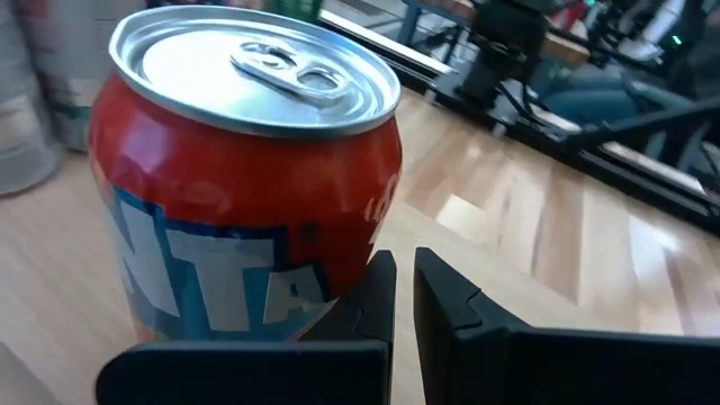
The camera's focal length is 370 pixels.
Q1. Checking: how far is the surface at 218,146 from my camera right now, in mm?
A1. ~68 mm

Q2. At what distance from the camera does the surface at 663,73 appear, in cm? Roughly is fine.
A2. ~137 cm

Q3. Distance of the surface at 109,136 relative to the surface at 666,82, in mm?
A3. ~1832 mm

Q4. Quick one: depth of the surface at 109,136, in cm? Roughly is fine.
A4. ~7 cm

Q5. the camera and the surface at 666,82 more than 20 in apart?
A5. yes

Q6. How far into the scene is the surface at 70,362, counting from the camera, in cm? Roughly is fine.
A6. ~13 cm

